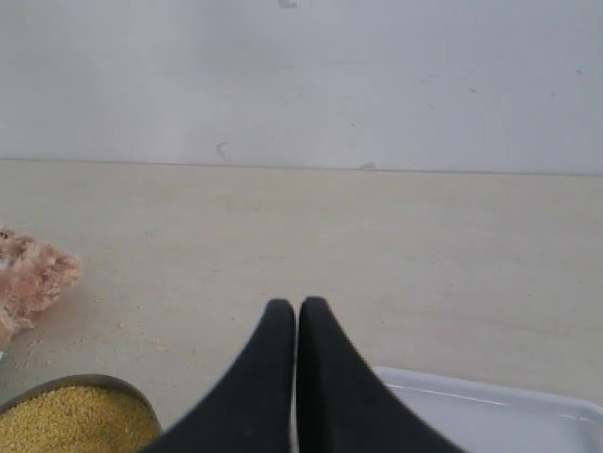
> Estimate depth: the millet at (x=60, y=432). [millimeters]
381
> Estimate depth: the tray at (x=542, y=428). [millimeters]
387
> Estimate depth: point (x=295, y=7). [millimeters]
615
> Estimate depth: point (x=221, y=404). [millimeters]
77
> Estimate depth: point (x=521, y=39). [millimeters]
561
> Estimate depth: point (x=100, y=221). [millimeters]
734
